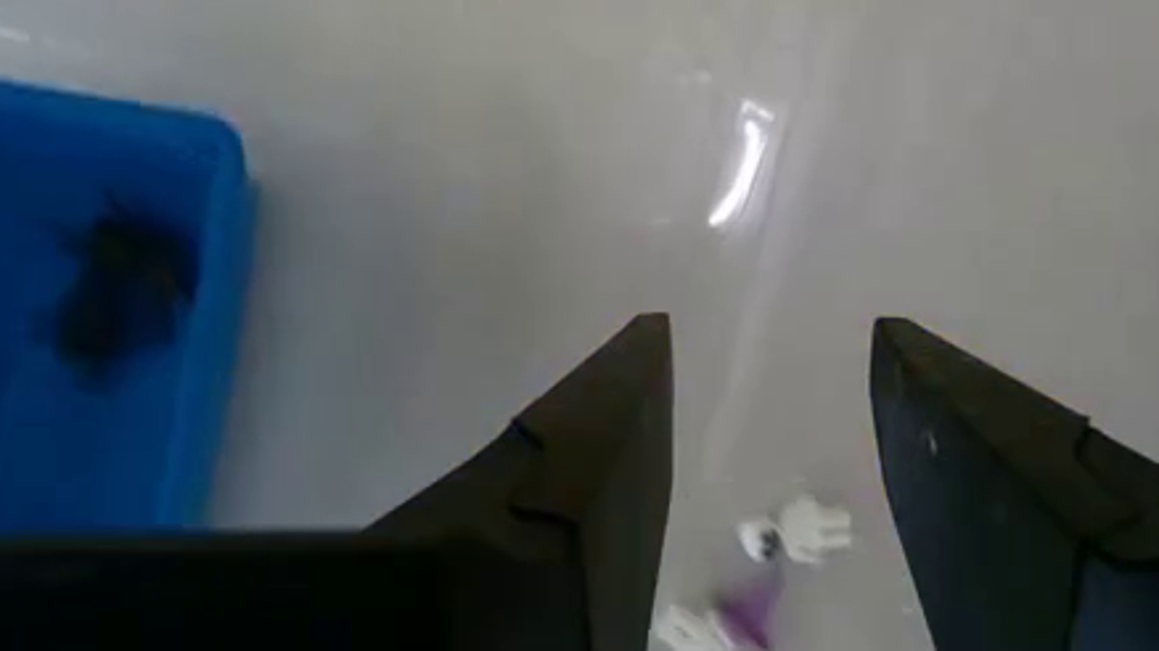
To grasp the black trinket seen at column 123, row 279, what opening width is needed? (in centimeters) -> It measures about 2.9 cm.
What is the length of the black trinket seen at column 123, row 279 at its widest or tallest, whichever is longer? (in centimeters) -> Best guess, 4.9 cm.
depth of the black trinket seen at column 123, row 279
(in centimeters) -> Estimated at 23.5 cm.
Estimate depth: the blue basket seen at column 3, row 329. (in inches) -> 9.1 in, roughly.
